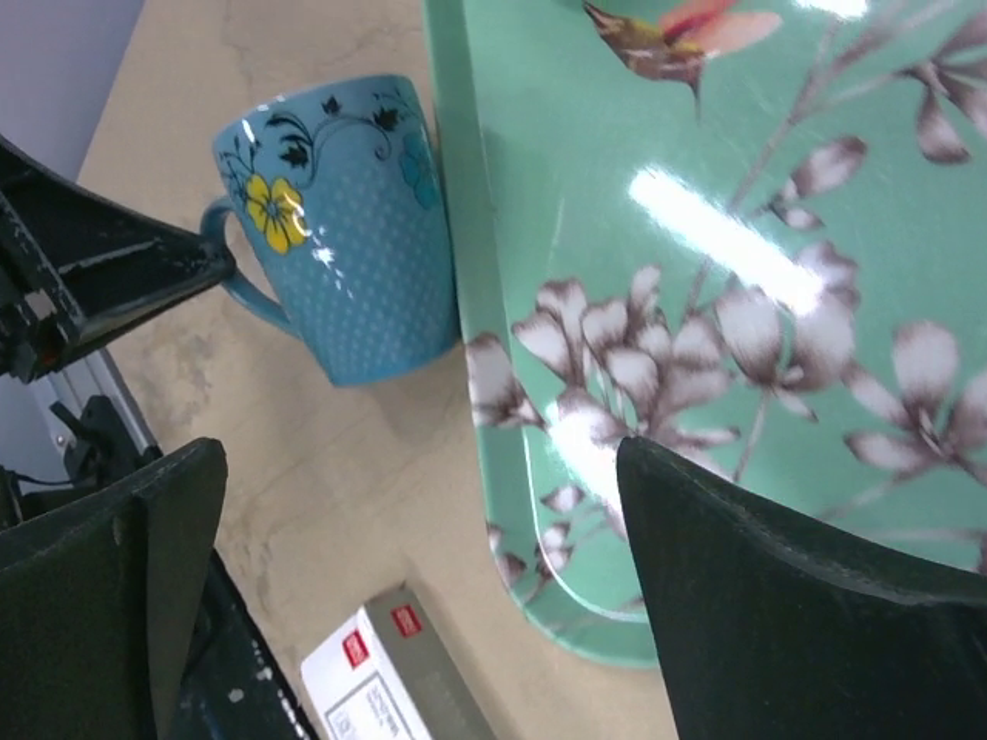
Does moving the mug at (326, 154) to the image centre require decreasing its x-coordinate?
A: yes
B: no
B: no
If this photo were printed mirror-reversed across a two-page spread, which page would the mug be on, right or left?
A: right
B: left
A: right
